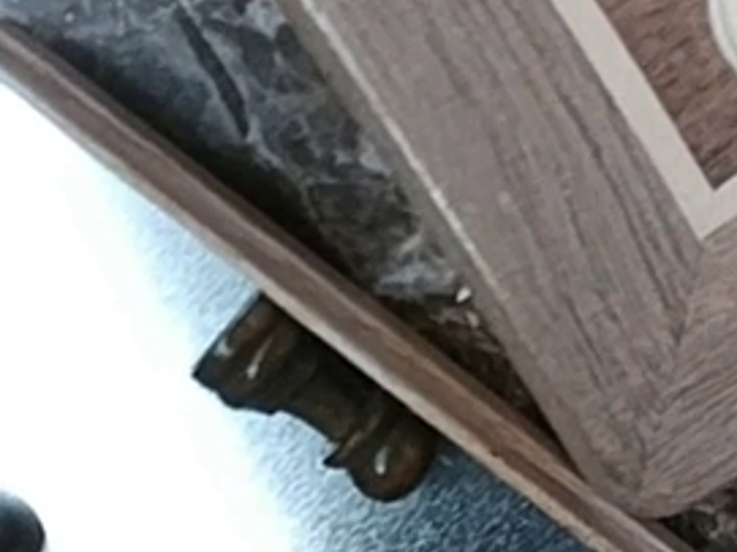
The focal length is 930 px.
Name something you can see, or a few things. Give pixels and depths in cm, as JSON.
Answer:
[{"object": "grey tray", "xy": [104, 343], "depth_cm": 11.1}]

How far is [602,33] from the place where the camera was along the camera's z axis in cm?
7.8

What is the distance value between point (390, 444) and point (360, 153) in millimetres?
33

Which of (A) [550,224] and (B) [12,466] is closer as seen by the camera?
(A) [550,224]

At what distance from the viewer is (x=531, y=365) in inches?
3.30

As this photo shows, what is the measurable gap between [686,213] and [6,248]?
0.080 metres

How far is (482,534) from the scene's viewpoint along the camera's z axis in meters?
0.109

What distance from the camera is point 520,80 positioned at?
7.9 cm

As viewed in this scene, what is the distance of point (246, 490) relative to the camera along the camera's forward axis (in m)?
0.112

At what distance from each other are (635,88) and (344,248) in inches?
1.65

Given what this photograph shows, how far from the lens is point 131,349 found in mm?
111

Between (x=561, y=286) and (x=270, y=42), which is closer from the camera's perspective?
(x=561, y=286)

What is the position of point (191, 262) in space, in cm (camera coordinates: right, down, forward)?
(-2.1, -0.2, 10.9)

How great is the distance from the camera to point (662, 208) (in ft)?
0.261

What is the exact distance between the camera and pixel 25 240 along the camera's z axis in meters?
0.111

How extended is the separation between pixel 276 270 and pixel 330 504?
33 mm

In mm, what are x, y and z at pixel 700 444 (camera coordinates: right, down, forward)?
(31, 15, 82)

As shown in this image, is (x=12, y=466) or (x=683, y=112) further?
(x=12, y=466)
